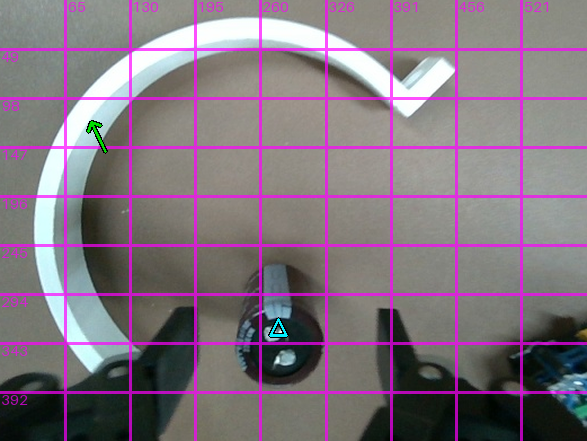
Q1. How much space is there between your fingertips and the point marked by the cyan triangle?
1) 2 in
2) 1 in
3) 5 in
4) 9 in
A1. 2)

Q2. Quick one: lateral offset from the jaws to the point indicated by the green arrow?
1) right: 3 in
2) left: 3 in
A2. 2)

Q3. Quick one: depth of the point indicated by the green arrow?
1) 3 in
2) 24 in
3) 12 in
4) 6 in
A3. 4)

